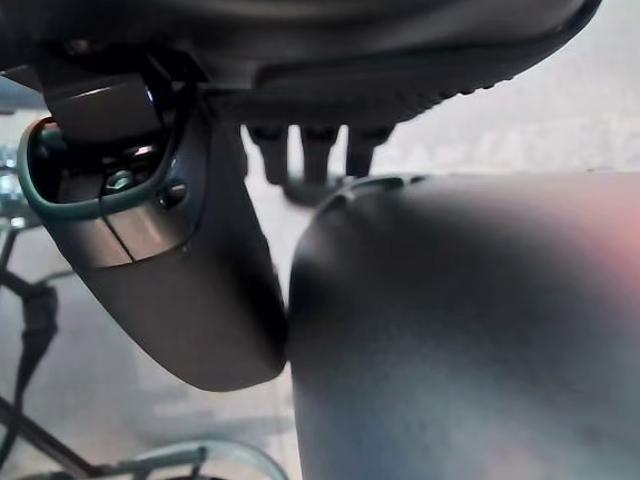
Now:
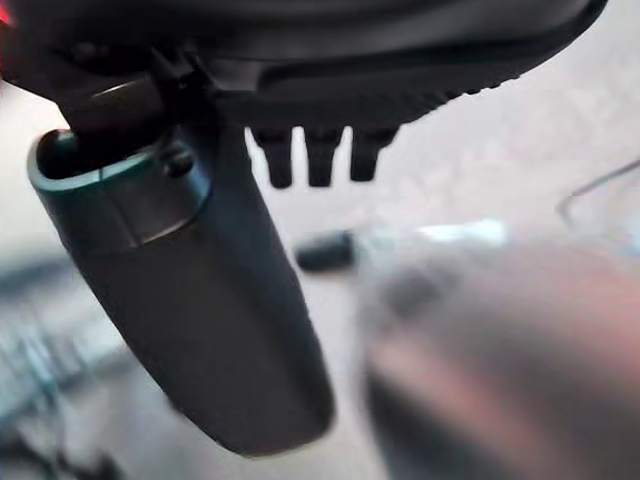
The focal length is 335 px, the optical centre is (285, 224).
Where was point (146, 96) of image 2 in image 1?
on the gripper
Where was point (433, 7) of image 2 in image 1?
on the gripper
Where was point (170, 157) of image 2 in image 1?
on the gripper
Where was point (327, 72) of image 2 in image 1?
on the gripper
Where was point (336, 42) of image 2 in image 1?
on the gripper
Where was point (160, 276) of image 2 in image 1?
on the gripper
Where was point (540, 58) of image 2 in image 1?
on the gripper
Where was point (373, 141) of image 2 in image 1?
on the gripper
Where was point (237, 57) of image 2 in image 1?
on the gripper
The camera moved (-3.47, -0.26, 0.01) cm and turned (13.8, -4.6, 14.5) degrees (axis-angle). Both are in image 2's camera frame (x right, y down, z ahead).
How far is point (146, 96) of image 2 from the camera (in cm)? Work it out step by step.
Match in image 1: it moves with the camera, so can't triangulate
Estimated depth ≈ 4.9 cm
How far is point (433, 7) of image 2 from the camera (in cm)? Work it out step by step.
Match in image 1: it moves with the camera, so can't triangulate
Estimated depth ≈ 4.3 cm
